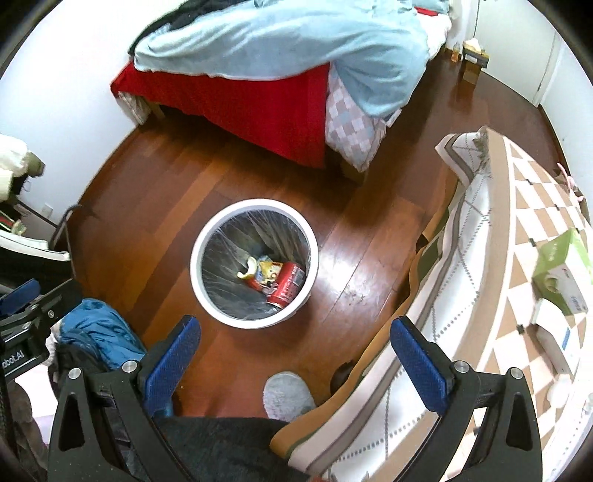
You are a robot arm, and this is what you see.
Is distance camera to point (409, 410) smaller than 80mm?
no
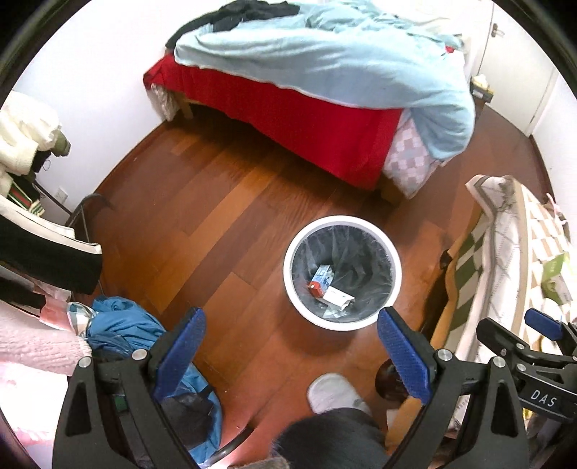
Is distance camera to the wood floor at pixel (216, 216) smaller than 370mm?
no
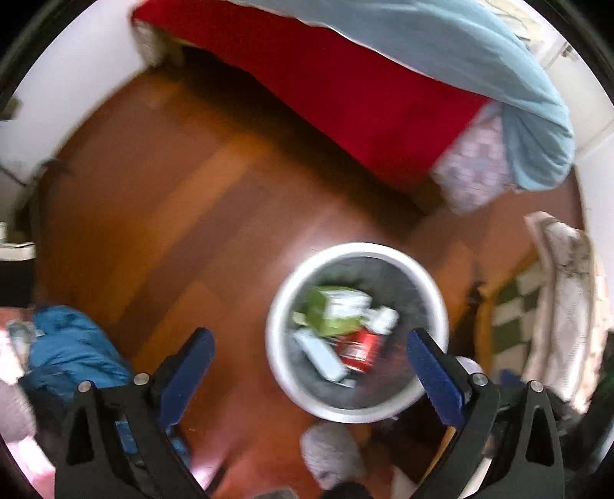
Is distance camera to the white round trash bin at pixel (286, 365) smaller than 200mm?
no
